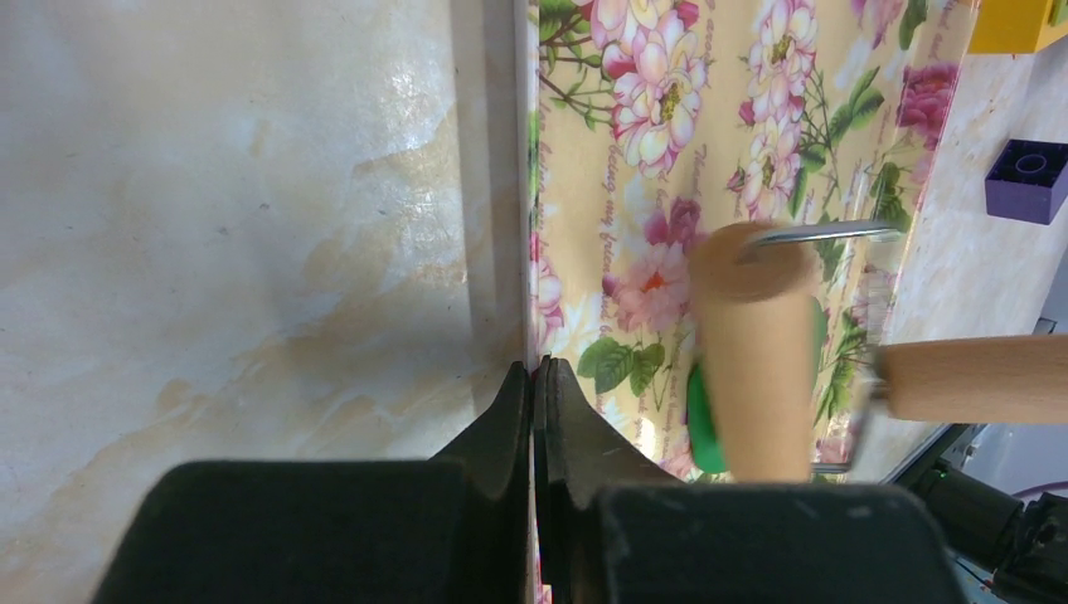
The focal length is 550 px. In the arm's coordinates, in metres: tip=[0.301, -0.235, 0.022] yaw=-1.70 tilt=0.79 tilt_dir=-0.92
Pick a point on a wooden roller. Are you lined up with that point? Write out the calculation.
Wooden roller: at (751, 283)
Going straight down, the gripper lands at: (529, 364)
Gap right in the picture: about 0.046 m
Gap up in the picture: about 0.025 m
Picture right, in the arm's axes = (cos(yaw), sin(yaw)) = (cos(-1.70), sin(-1.70)) = (-0.129, -0.992)
Picture up, in the arm's axes = (-sin(yaw), cos(yaw)) = (0.992, -0.129)
Move = gap right * picture right + gap up * picture up = 0.046 * (-0.129, -0.992) + 0.025 * (0.992, -0.129) = (0.019, -0.049) m
Target = tip + move = (0.301, -0.235) + (0.019, -0.049) = (0.320, -0.284) m
Length of the move = sqrt(0.019^2 + (-0.049)^2) = 0.053 m
Lined up (within 0.02 m)? 0.053 >= 0.02, so no
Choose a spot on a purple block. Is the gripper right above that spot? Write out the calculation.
Purple block: at (1029, 175)
Going straight down, the gripper lands at: (529, 364)
Gap right in the picture: about 0.345 m
Gap up in the picture: about 0.034 m
Picture right, in the arm's axes = (cos(yaw), sin(yaw)) = (cos(-1.70), sin(-1.70)) = (-0.129, -0.992)
Picture up, in the arm's axes = (-sin(yaw), cos(yaw)) = (0.992, -0.129)
Move = gap right * picture right + gap up * picture up = 0.345 * (-0.129, -0.992) + 0.034 * (0.992, -0.129) = (-0.011, -0.347) m
Target = tip + move = (0.301, -0.235) + (-0.011, -0.347) = (0.290, -0.582) m
Length of the move = sqrt((-0.011)^2 + (-0.347)^2) = 0.347 m
Lined up (within 0.02 m)? 0.347 >= 0.02, so no
